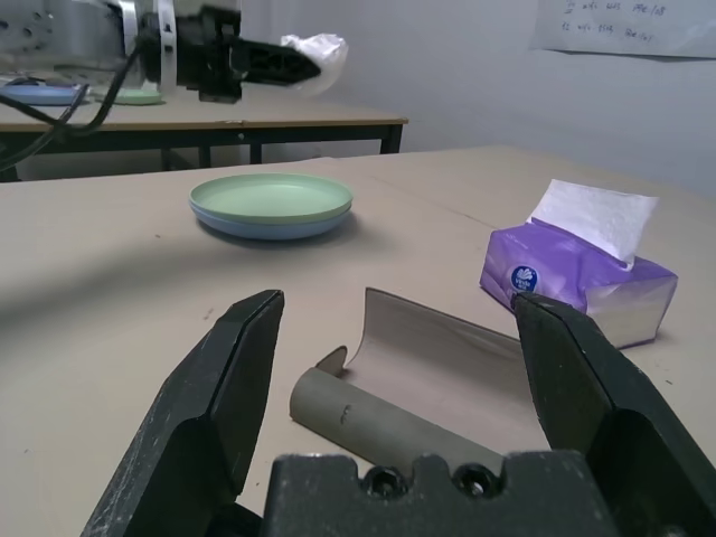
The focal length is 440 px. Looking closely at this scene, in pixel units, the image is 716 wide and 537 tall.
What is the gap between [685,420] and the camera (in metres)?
0.282

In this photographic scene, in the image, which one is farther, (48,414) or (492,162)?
(492,162)

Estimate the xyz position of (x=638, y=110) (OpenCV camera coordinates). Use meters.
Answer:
(0.829, -0.455, 1.257)

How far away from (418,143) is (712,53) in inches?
39.49

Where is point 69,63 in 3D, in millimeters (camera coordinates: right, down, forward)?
(-179, -130, 278)

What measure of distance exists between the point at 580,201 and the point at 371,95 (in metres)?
1.803

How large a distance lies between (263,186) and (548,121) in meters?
1.222

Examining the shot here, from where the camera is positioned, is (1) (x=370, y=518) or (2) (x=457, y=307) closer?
(1) (x=370, y=518)

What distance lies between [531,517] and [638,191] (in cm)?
101.8

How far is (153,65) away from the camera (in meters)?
0.307

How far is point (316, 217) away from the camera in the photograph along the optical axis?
453 millimetres

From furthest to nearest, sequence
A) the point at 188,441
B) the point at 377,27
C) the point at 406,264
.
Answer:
the point at 377,27 → the point at 406,264 → the point at 188,441

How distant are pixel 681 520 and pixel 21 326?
35.8 centimetres

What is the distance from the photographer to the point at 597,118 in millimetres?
1344

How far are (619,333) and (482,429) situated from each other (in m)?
0.163

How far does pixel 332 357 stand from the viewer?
26.8 cm

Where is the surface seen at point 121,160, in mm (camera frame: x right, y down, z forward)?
(-548, -257, 1048)

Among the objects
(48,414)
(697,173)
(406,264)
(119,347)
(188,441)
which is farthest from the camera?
(697,173)

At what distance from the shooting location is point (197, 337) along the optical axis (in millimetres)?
308

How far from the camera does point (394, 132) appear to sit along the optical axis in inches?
61.09

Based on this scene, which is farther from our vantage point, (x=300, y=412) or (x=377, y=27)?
(x=377, y=27)

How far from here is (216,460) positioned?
0.268 feet

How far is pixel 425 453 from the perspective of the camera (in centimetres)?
21.1
